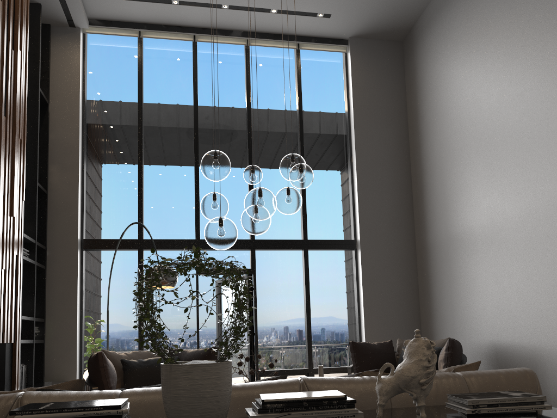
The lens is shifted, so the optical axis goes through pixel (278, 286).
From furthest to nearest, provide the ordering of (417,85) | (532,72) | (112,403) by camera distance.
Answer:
(417,85) → (532,72) → (112,403)

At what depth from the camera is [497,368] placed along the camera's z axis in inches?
226

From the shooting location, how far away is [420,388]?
151cm

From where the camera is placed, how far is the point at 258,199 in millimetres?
3361

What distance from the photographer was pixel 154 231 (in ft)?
24.2

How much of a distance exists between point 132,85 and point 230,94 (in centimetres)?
155

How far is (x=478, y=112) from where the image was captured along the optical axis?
19.9ft

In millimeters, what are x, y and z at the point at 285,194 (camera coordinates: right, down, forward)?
(57, -776, 3995)

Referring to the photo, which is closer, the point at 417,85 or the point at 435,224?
the point at 435,224

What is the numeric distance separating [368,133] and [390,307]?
9.52 feet

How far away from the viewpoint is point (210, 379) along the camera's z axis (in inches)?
53.5

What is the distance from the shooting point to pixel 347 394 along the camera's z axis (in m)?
1.75

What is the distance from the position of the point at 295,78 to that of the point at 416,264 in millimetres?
3736

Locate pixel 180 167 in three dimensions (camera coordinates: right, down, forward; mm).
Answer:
(-1549, -1890, 7553)

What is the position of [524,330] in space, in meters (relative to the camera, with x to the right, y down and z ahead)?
(2.72, 0.49, 5.27)

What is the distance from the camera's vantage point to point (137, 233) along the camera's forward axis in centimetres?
732

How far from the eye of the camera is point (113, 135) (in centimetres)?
743

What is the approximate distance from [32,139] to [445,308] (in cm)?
624

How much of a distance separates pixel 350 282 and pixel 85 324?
13.7ft

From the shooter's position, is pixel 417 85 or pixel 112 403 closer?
pixel 112 403

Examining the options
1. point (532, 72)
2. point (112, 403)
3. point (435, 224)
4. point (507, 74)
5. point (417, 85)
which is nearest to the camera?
point (112, 403)

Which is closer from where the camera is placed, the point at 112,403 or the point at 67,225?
the point at 112,403

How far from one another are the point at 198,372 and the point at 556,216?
15.3 ft
